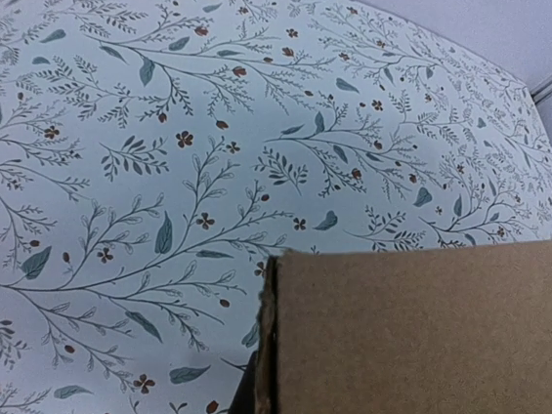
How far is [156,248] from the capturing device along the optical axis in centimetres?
25.2

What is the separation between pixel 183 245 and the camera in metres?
0.259

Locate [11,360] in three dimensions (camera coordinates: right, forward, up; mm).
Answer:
(-203, 182, -121)

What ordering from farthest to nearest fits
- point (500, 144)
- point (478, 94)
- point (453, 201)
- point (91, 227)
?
point (478, 94)
point (500, 144)
point (453, 201)
point (91, 227)

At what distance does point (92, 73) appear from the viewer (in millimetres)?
283

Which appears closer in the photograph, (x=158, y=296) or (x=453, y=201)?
(x=158, y=296)

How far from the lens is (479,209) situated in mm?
382

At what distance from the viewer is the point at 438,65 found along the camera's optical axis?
1.543 feet

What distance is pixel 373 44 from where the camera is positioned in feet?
1.413

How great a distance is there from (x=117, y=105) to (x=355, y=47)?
31.6 cm

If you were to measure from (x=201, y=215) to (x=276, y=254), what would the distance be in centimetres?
7.1

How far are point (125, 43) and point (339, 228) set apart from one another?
29.7cm

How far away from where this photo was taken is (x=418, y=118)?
0.401 m

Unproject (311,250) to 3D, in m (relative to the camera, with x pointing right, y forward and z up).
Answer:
(0.031, 0.291, -0.038)

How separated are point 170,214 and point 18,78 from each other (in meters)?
0.226

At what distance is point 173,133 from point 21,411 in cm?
27.5

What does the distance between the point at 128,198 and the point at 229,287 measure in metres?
0.110

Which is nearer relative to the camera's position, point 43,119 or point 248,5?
point 43,119

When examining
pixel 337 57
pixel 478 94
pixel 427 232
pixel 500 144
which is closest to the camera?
pixel 427 232

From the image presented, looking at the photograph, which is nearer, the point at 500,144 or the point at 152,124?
the point at 152,124

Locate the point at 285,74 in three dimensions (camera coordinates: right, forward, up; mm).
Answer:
(11, 354, 148)

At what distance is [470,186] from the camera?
0.391 meters

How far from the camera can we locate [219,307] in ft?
0.824
